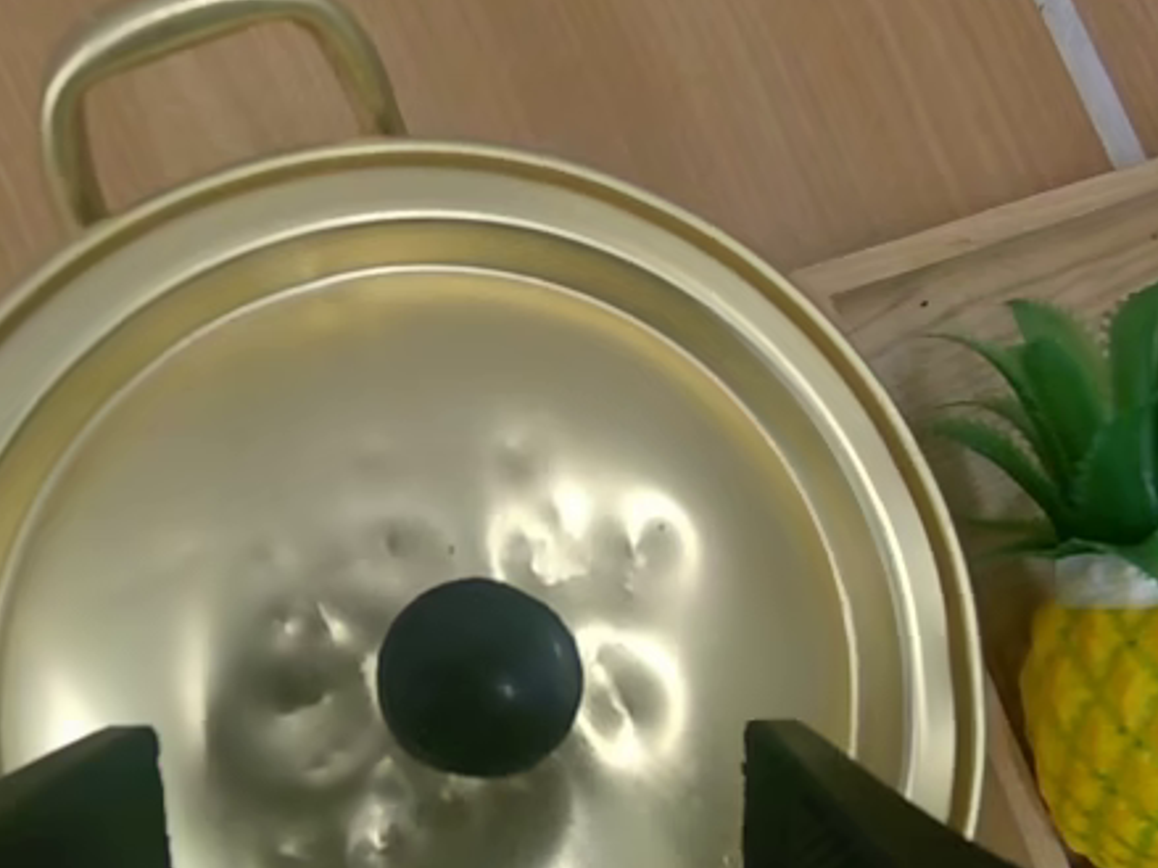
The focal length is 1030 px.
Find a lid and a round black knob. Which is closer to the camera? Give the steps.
Lid: pixel (328, 383), depth: about 16.0 cm
Round black knob: pixel (481, 674), depth: about 12.7 cm
Compare the depths: 12.7 < 16.0
Closer to the camera: round black knob
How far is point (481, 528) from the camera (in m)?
0.16
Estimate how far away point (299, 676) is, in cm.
14.9
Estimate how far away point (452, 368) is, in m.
0.16
